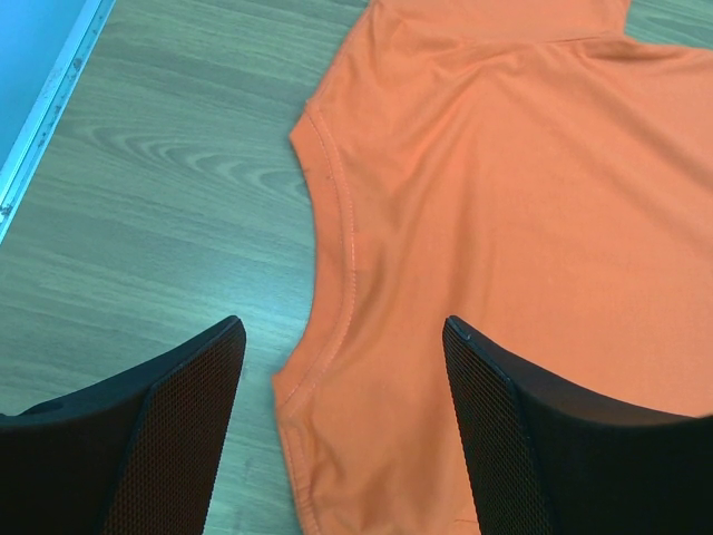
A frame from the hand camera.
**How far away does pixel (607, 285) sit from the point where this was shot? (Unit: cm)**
32.3 centimetres

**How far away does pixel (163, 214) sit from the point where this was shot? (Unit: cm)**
29.2 centimetres

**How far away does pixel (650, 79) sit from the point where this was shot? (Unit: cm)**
36.6 centimetres

